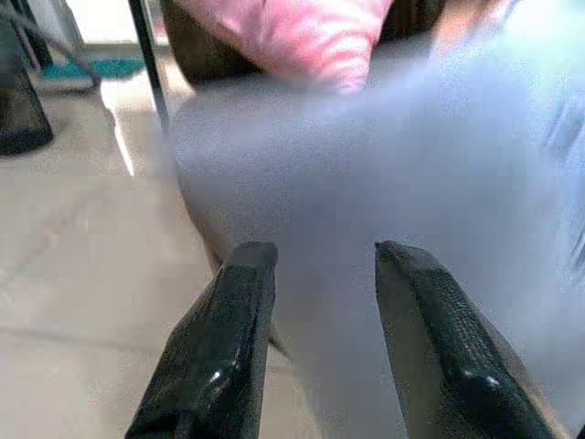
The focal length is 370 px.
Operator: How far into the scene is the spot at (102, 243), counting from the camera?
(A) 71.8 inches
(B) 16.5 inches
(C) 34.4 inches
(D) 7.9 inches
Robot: (C)
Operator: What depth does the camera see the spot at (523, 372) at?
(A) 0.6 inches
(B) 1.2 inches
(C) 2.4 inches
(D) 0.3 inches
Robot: (C)
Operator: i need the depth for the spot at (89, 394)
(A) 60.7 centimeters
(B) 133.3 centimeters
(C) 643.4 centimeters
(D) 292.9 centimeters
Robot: (A)
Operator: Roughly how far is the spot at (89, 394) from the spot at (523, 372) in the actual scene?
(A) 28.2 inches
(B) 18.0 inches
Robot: (A)
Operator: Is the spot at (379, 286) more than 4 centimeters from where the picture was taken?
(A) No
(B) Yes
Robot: (B)
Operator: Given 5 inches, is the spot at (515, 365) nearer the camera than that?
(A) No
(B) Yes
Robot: (B)
